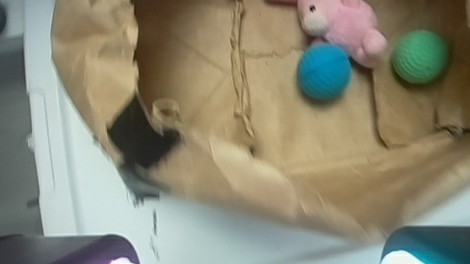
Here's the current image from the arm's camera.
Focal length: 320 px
(1) If the brown paper bag near (176, 59) stays put, which way does the pink plush rabbit go to reach it, right or left?
Solution: left
(2) Looking at the picture, would you say the green ball is left or right of the pink plush rabbit?
Solution: right
(3) Is the green ball too big across to fit between gripper fingers set to 0.08 metres?
Solution: nope
(4) In the picture, does the path from the brown paper bag near (176, 59) to the pink plush rabbit go down or up?
Solution: up
